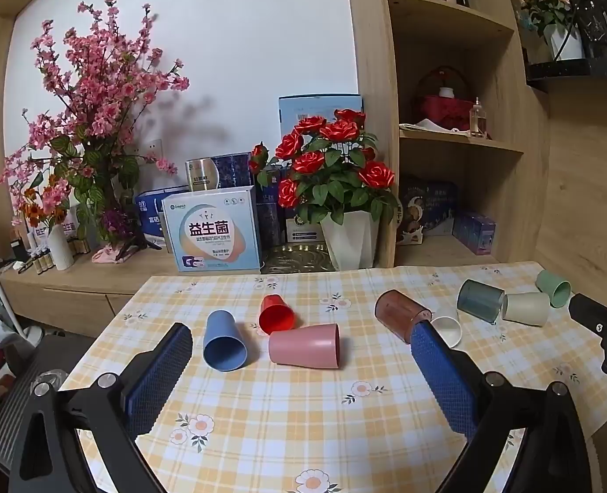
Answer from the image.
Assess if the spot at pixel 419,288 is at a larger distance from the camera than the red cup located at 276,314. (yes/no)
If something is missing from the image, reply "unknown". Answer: Yes
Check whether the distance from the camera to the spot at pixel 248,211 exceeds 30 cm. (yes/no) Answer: Yes
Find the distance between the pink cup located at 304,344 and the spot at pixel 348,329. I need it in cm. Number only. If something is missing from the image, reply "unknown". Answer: 13.5
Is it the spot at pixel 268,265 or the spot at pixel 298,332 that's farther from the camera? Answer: spot at pixel 268,265
